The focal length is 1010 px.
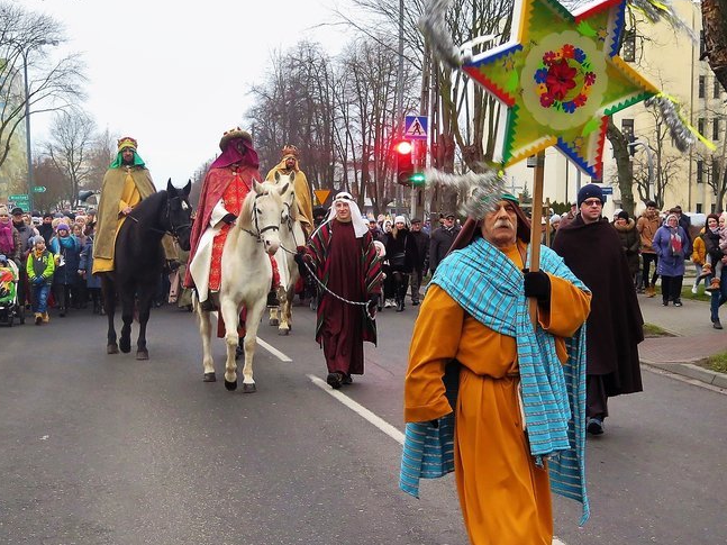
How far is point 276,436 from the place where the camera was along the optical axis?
26.3ft

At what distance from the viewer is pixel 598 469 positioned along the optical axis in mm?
7160

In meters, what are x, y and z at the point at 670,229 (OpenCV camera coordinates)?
(6.19, -0.86, 20.45)

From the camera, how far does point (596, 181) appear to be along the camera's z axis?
16.5 feet

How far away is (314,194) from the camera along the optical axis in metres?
33.5

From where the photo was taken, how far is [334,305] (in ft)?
34.6

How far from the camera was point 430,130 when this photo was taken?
27.8 metres

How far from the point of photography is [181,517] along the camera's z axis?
582 cm

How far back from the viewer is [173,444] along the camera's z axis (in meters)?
7.77

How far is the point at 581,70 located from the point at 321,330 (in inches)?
245

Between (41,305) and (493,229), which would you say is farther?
(41,305)

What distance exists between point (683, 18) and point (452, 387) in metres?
2.03

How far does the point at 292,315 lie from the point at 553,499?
1306 centimetres

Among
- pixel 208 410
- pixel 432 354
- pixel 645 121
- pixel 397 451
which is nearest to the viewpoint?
pixel 432 354

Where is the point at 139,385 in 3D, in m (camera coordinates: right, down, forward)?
(-2.37, 1.20, 10.64)

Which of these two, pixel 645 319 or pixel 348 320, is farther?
pixel 645 319

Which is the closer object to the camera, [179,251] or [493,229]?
[493,229]

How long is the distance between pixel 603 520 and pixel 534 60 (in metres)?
2.75

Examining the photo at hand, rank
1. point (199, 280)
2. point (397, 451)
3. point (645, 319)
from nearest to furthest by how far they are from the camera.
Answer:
point (397, 451)
point (199, 280)
point (645, 319)

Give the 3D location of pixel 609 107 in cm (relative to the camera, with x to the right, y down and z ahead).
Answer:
(115, -78, 476)

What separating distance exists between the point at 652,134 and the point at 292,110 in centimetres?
2704

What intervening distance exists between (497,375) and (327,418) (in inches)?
174

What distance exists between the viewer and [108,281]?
1433 centimetres
